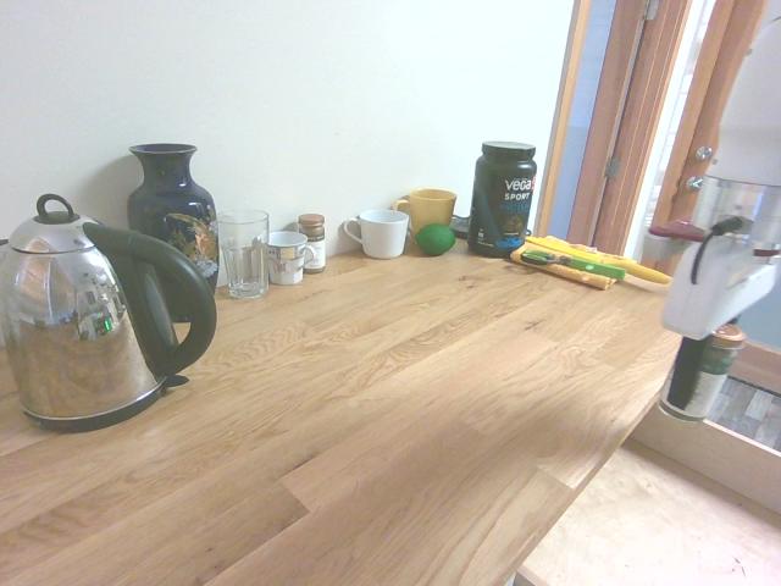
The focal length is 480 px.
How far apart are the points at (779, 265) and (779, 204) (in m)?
0.142
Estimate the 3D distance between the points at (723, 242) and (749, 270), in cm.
7.1
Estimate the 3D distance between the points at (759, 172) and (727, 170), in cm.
2.3
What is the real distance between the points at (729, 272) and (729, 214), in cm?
5.9
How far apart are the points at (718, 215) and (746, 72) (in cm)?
11.5
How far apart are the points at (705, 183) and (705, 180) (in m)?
0.004
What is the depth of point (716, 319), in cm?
40.6
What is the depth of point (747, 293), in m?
0.449
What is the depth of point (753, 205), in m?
0.394
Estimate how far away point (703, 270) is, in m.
0.384
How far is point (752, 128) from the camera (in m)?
0.384
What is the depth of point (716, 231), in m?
0.378
